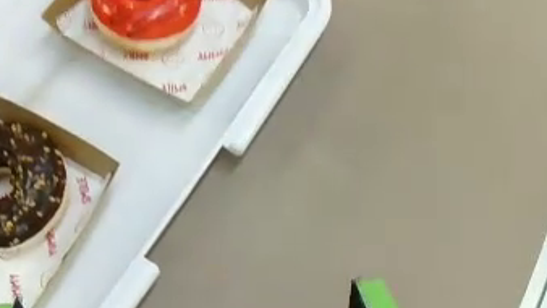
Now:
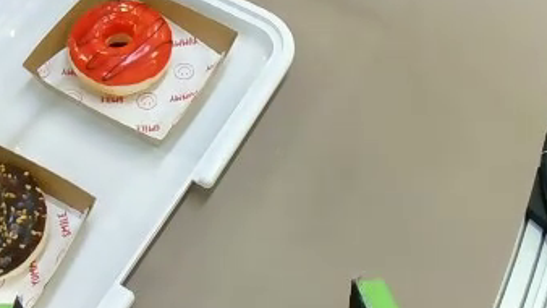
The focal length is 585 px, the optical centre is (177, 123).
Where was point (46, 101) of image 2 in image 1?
[65, 56]
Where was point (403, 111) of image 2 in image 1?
[441, 79]
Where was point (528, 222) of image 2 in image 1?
out of view
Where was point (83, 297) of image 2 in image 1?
[103, 269]
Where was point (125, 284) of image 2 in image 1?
[149, 256]
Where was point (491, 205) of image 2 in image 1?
[527, 183]
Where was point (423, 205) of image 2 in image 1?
[459, 180]
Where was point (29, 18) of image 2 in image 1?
out of view
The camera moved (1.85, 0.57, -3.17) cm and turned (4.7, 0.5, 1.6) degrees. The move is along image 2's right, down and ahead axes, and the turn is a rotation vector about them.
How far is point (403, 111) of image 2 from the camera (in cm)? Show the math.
Same point in image 1: (441, 79)
Lens distortion: too large to triangulate
Depth by eye ≈ 51.0 cm
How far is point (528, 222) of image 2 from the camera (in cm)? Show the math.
Same point in image 1: out of view, so can't triangulate
Depth by eye ≈ 60.6 cm
